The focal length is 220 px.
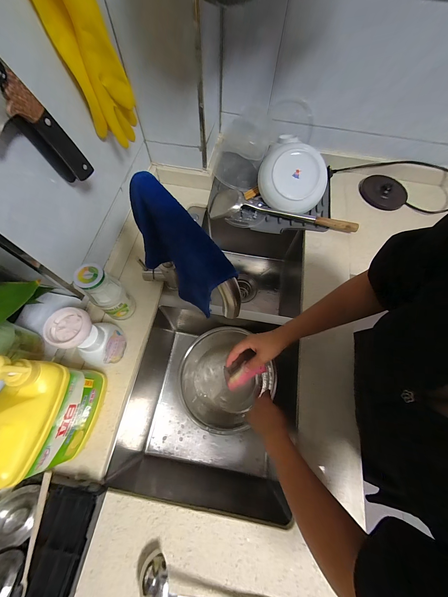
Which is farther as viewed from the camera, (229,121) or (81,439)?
(229,121)

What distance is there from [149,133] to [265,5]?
1.187ft

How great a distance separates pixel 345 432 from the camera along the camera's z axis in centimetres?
44.5

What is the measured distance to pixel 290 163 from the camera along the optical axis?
0.609 m

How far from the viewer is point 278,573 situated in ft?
1.199

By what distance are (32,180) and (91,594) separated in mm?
641

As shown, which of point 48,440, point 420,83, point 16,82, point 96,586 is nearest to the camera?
point 16,82

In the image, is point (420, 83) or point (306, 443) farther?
point (420, 83)

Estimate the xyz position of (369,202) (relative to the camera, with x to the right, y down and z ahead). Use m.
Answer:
(0.459, -0.304, 0.710)

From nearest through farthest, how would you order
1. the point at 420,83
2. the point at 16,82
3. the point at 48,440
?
the point at 16,82 < the point at 48,440 < the point at 420,83

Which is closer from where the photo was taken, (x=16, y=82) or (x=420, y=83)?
(x=16, y=82)

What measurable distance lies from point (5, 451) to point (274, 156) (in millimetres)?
781

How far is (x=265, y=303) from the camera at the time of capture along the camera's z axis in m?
0.766

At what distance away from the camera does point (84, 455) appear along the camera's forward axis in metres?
0.421

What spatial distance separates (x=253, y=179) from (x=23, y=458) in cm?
81.5

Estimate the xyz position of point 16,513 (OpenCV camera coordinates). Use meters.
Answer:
(-0.323, 0.335, 0.350)

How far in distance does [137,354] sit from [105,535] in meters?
0.300

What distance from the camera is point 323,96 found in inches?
24.37

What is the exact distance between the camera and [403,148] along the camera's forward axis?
68.8cm

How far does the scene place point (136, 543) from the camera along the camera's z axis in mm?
375

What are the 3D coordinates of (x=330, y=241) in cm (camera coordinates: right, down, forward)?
(30.4, -16.1, 64.0)

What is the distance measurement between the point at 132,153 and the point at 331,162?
61.0 cm

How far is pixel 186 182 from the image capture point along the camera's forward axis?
68.9 centimetres
